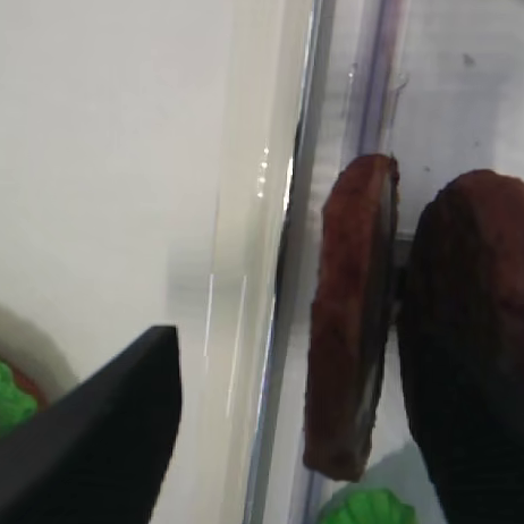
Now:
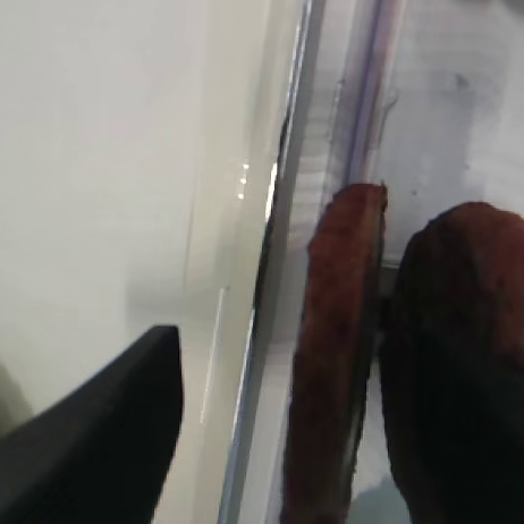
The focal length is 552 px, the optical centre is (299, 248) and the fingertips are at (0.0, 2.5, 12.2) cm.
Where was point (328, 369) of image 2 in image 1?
[342, 313]
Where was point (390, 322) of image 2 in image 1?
[406, 289]
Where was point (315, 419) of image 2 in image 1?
[331, 356]
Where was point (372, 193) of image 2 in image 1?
[380, 160]
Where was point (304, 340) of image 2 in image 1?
[320, 291]
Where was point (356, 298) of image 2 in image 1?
[366, 250]
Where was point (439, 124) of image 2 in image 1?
[449, 102]
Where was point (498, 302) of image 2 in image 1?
[497, 253]
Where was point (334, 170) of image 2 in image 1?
[348, 150]
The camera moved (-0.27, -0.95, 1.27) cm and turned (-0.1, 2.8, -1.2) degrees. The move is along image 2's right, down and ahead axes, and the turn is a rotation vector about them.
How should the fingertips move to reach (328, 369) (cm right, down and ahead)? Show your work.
Same point in image 1: (342, 313)
Lens distortion: small
Corrected for the turn = (342, 313) rotated by (0.1, -2.8, 1.2) degrees = (314, 312)
Disparity in y = 312 − 369 = -57 px
Pixels from centre = 312 − 248 = 64 px
Depth = (focal length × move down − pixels from centre × move ahead) / disparity = (552 × (-0.95) − 64 × 1.27) / (-57) = (-524.4 − 81.28) / (-57) = -605.68 / (-57) = 10.6 cm
Right of the camera = (x − centre x) × depth / focal length = (328 − 299) × 10.6 / 552 = 0.6 cm
Down from the camera = (y − centre y) × depth / focal length = (369 − 248) × 10.6 / 552 = 2.3 cm
From the fingertips = (right, down, depth) − fingertips = (0.6, 2.3, 10.6) − (0.0, 2.5, 12.2) = (0.6, -0.2, -1.6) cm
Is that point where the fingertips would close? yes
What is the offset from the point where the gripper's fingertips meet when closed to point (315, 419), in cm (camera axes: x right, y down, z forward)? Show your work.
Same point in image 1: (331, 356)
Lens distortion: small
Corrected for the turn = (331, 356) rotated by (0.1, -2.8, 1.2) degrees = (302, 355)
Disparity in y = 355 − 419 = -64 px
Pixels from centre = 355 − 248 = 107 px
Depth = (focal length × move down − pixels from centre × move ahead) / disparity = (552 × (-0.95) − 107 × 1.27) / (-64) = (-524.4 − 135.89) / (-64) = -660.29 / (-64) = 10.3 cm
Right of the camera = (x − centre x) × depth / focal length = (315 − 299) × 10.3 / 552 = 0.3 cm
Down from the camera = (y − centre y) × depth / focal length = (419 − 248) × 10.3 / 552 = 3.2 cm
From the fingertips = (right, down, depth) − fingertips = (0.3, 3.2, 10.3) − (0.0, 2.5, 12.2) = (0.3, 0.7, -1.9) cm
Is that point where the fingertips would close? yes
